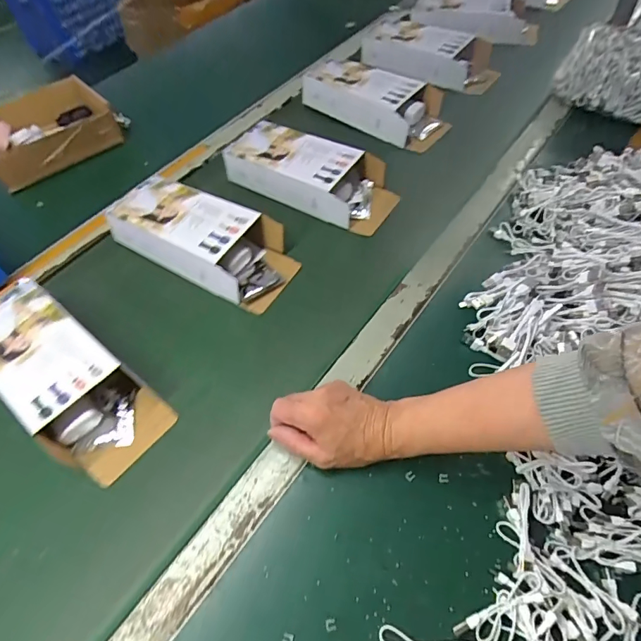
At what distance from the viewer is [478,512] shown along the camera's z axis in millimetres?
388

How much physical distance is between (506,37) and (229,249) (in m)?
0.818

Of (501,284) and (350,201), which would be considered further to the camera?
(350,201)

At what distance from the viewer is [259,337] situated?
0.561 m

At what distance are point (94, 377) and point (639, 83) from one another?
32.15 inches

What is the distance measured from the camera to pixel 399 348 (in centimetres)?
49.2

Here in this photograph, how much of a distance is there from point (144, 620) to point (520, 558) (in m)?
0.309

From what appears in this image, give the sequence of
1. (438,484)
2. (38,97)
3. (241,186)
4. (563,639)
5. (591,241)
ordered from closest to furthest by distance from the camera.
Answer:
1. (563,639)
2. (438,484)
3. (591,241)
4. (241,186)
5. (38,97)

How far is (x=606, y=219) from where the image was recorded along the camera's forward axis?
19.91 inches

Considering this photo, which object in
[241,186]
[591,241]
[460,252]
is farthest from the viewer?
[241,186]

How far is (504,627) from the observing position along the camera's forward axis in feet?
1.104

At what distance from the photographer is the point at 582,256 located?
473mm

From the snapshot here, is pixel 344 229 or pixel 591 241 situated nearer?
pixel 591 241

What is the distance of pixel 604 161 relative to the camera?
21.09 inches

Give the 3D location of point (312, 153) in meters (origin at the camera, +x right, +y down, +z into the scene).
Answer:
(-0.012, -0.239, 0.631)

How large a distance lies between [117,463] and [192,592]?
0.483 feet

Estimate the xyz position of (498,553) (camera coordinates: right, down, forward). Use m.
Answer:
(0.148, 0.193, 0.367)

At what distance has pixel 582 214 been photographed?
523 millimetres

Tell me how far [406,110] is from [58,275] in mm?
572

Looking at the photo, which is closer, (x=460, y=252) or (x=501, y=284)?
(x=501, y=284)

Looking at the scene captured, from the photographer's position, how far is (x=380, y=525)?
15.27 inches

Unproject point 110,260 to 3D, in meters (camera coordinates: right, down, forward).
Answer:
(-0.291, -0.082, 0.613)

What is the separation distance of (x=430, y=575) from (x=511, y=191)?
50.7 centimetres
